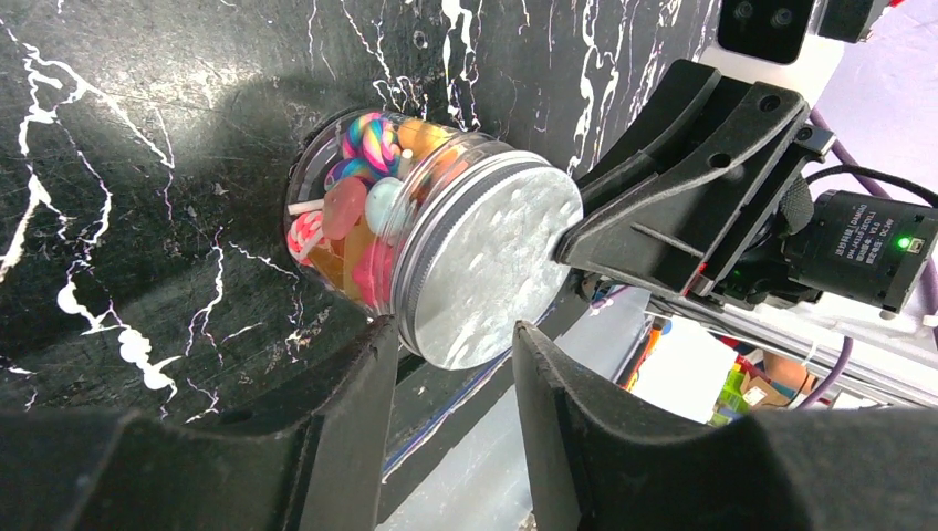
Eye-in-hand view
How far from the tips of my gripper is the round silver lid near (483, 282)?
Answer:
Estimated at 0.8 in.
